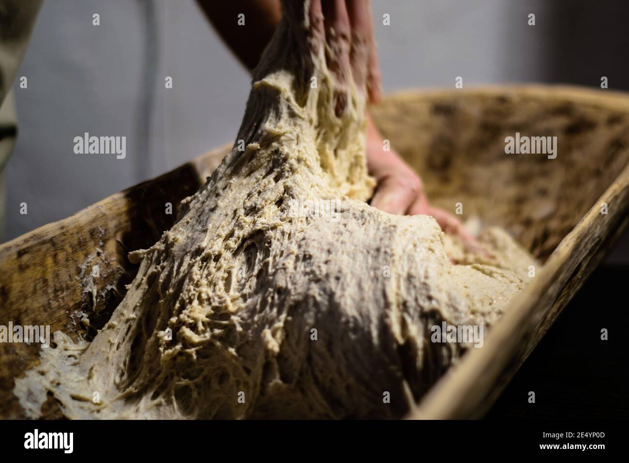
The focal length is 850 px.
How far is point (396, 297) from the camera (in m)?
0.761
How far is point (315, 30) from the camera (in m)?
0.939
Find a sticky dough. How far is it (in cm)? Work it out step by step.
Location: (282, 284)
Opposite edges: (25, 408), (501, 231)
Size in the image = sqrt((501 - 25)^2 + (408 - 231)^2) = 508 px
True size ≈ 48.0 cm
Depth = focal length * true size / size in the image = 850 * 48.0 / 508 = 80.3 cm
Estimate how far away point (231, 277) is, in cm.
82.7
